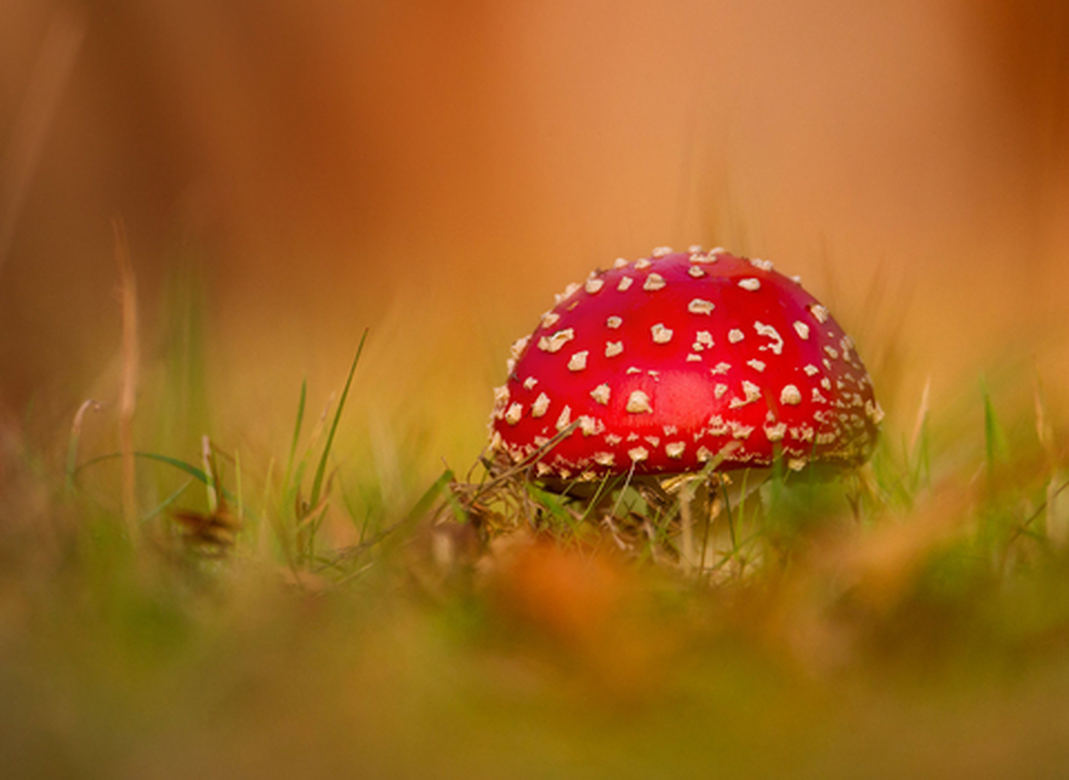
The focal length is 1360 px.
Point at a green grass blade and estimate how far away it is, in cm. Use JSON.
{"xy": [335, 426], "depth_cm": 27.9}
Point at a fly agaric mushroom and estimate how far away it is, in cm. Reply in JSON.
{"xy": [682, 373], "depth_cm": 29.5}
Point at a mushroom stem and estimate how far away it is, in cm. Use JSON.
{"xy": [695, 520], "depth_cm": 32.2}
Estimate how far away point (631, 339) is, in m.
0.303
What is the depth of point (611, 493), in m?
0.320
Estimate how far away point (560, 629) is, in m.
0.226
